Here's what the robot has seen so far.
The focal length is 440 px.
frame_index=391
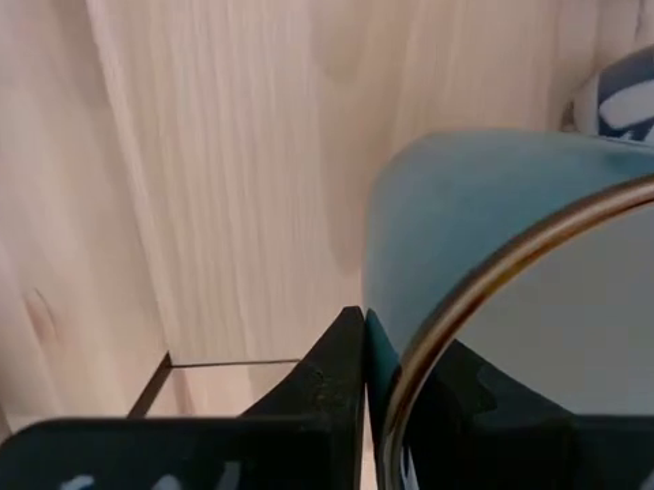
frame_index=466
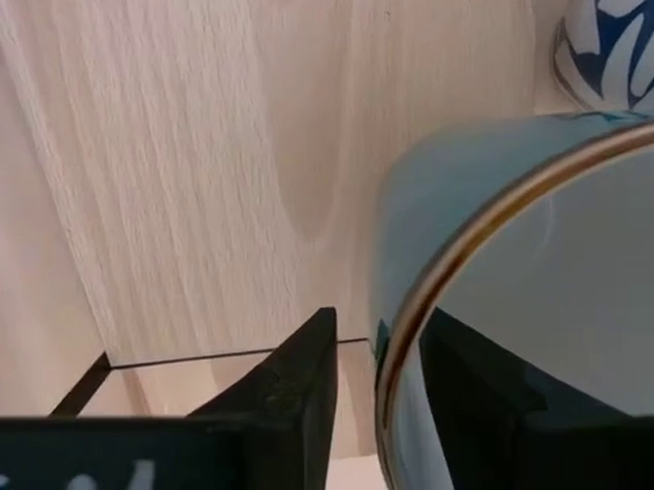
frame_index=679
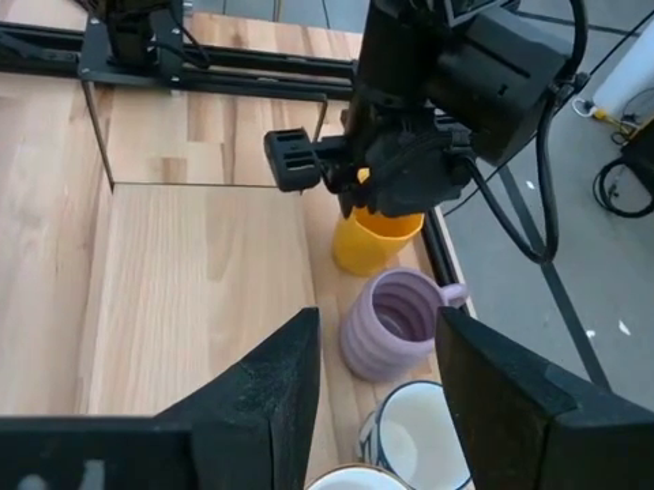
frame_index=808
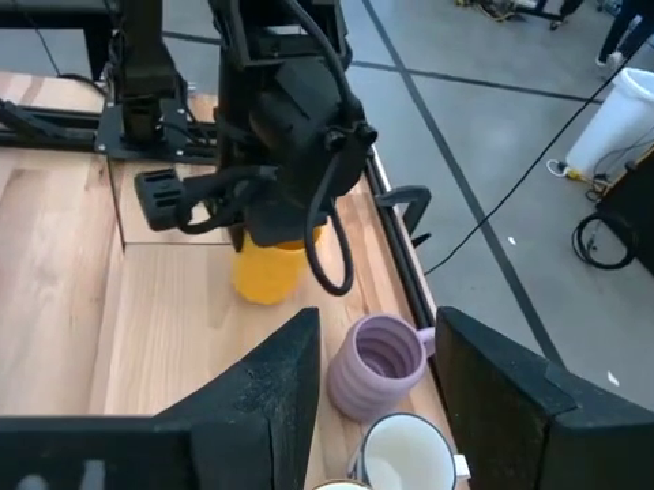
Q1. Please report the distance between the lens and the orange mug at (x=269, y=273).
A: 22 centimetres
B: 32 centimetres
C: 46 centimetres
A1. C

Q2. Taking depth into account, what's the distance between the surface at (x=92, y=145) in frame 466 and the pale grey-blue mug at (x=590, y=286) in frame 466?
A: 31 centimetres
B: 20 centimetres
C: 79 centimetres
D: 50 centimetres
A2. B

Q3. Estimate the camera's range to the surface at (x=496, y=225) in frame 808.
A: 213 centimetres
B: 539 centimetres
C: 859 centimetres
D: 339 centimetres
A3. A

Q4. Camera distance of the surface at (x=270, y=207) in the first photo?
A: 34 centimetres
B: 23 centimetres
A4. B

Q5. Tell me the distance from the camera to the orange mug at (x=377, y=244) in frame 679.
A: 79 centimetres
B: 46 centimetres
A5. B

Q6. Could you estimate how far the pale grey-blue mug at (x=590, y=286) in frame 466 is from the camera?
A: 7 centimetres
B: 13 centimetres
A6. B

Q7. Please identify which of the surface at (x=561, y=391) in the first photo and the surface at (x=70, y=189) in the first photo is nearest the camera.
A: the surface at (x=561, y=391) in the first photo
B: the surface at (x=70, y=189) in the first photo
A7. A

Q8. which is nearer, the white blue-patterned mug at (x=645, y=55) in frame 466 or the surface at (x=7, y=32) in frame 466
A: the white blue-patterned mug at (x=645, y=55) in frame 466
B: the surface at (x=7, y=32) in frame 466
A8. A

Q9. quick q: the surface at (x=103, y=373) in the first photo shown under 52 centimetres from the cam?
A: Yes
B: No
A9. A

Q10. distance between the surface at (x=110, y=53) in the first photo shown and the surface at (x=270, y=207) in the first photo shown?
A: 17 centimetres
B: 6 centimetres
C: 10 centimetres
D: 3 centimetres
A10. C

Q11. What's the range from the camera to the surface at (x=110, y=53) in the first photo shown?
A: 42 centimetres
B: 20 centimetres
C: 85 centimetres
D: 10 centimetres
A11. B

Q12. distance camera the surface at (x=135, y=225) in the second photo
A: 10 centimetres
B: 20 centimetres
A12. B

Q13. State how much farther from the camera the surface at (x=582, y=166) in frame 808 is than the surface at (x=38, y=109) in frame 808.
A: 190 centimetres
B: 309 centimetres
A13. A

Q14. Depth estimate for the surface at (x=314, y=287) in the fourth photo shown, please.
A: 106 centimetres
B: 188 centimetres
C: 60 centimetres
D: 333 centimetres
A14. C

